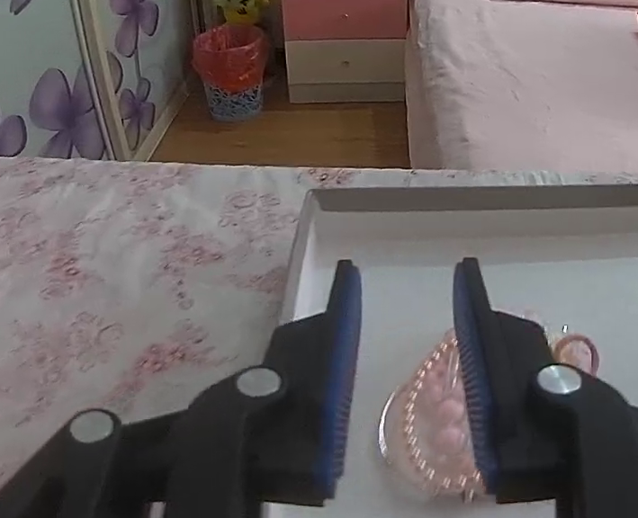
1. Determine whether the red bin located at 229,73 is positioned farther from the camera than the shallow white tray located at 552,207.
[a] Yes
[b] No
a
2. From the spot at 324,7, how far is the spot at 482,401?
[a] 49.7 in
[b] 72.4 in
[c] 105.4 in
b
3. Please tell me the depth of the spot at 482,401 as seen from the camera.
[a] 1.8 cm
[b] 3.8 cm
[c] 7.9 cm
c
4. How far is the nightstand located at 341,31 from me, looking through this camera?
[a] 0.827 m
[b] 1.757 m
b
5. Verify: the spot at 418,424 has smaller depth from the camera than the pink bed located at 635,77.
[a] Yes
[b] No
a
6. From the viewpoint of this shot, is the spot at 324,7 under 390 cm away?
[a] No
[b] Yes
b
